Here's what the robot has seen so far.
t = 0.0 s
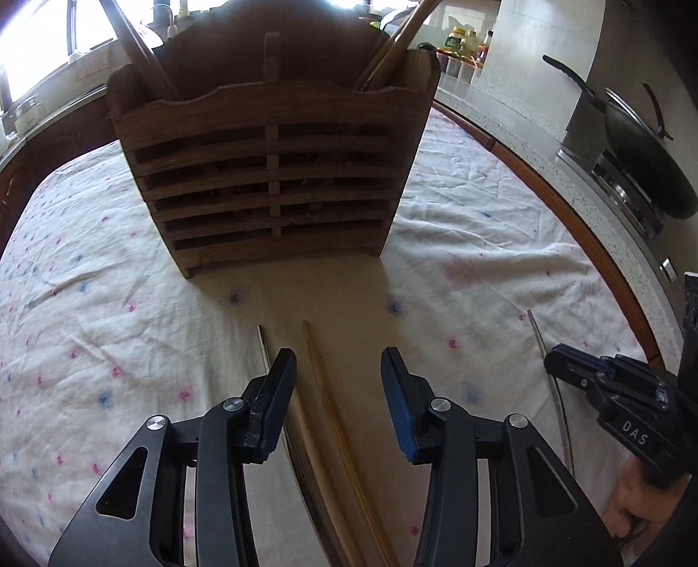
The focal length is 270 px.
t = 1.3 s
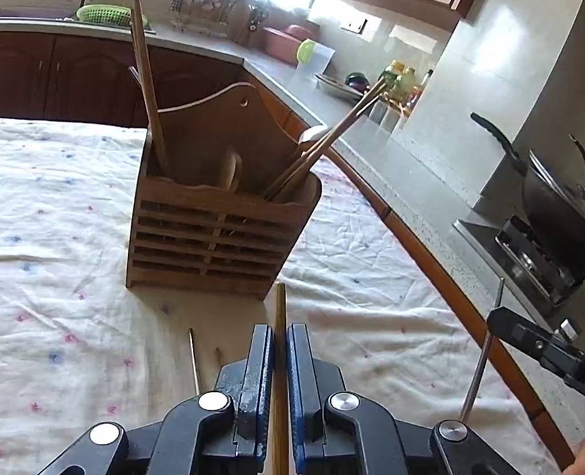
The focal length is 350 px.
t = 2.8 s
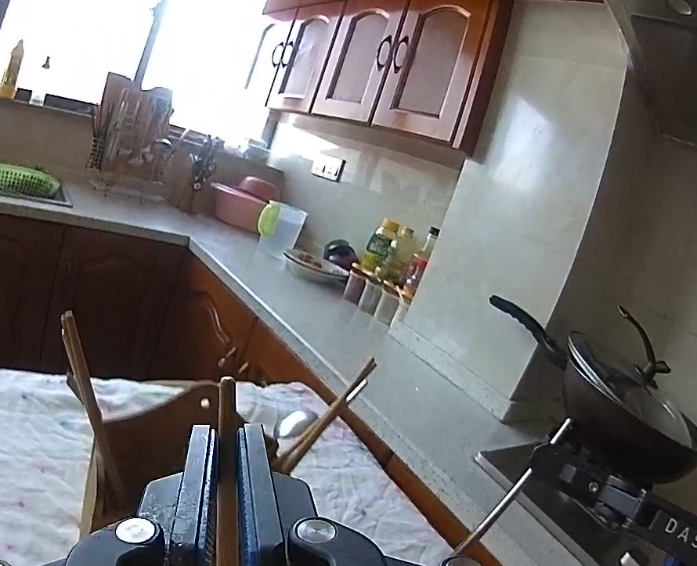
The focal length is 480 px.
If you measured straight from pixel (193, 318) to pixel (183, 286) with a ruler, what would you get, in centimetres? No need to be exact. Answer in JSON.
{"answer_cm": 13}
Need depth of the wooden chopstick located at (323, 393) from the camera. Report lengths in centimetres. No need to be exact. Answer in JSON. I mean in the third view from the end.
{"answer_cm": 13}
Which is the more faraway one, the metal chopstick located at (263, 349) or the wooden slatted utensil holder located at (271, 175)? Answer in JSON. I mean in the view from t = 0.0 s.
{"answer": "metal chopstick"}
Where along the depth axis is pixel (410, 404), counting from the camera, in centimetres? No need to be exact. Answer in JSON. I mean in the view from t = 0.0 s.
{"answer_cm": 8}
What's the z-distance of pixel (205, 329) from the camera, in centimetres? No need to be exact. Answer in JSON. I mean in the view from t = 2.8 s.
{"answer_cm": 118}
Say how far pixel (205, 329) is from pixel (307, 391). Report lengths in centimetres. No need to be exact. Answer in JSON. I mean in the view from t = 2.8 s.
{"answer_cm": 50}
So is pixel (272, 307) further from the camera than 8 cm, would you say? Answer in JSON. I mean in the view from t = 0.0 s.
{"answer": true}
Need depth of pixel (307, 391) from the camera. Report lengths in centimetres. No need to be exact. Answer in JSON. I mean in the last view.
{"answer_cm": 79}
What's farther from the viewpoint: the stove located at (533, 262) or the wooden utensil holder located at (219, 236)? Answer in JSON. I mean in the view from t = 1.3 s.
{"answer": "stove"}
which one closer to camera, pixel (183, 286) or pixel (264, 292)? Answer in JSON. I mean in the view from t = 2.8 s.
{"answer": "pixel (264, 292)"}
